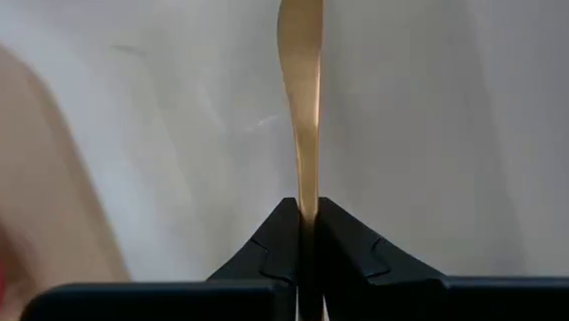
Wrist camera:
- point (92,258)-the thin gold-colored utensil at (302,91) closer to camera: the thin gold-colored utensil at (302,91)
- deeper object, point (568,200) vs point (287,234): point (568,200)
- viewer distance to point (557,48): 5.0 in
